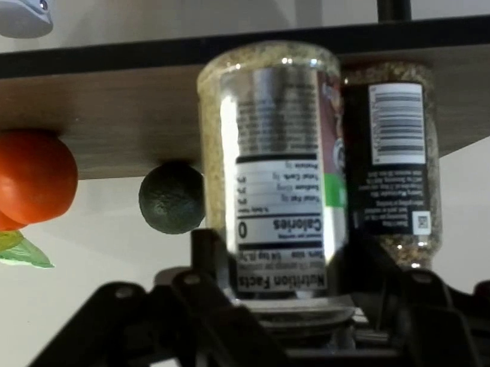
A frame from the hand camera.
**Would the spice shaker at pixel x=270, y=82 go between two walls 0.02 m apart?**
Nope.

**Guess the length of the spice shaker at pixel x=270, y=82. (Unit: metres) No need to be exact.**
0.10 m.

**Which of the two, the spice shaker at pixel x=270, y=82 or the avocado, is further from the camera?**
The avocado.

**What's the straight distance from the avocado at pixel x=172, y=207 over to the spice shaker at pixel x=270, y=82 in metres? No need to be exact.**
0.24 m.

